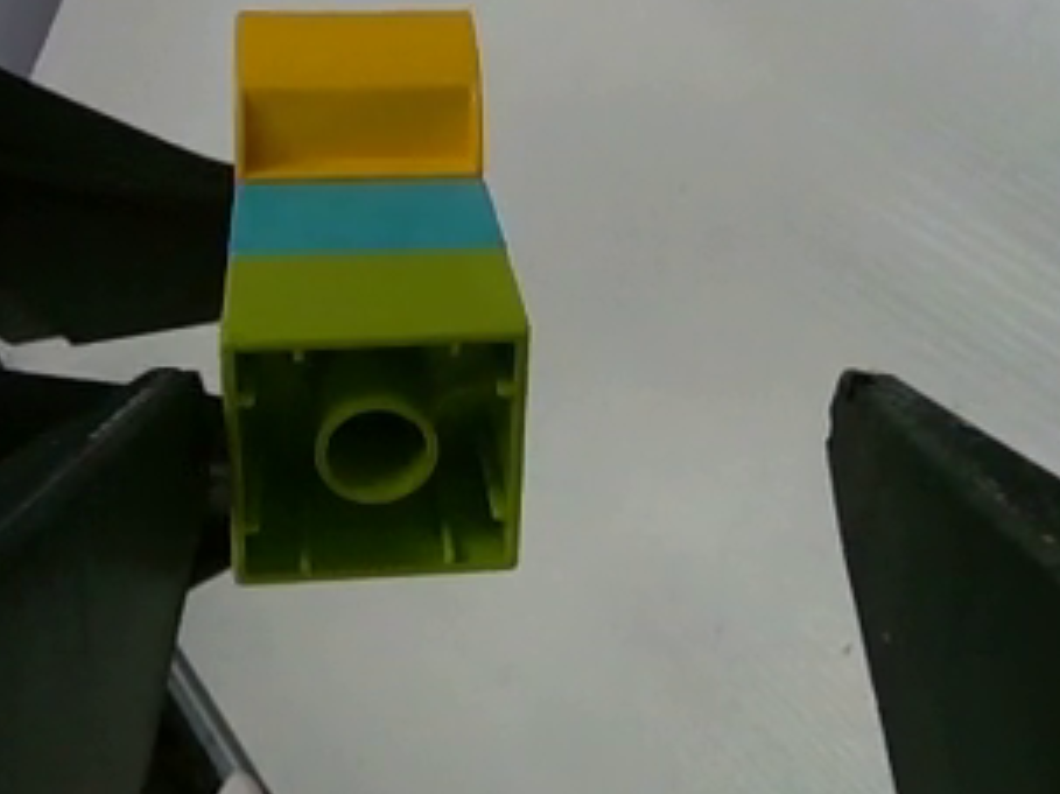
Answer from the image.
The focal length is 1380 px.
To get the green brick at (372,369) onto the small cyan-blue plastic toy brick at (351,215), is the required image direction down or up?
up

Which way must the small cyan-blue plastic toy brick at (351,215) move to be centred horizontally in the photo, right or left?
right

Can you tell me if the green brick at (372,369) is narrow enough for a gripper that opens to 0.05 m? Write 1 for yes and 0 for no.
1

